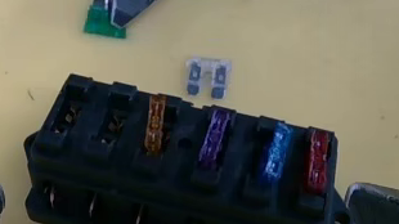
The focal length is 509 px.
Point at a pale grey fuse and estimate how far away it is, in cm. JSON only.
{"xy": [210, 77], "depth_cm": 19.8}
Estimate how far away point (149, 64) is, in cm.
20.4
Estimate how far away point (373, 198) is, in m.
0.093
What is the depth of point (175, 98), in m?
0.153
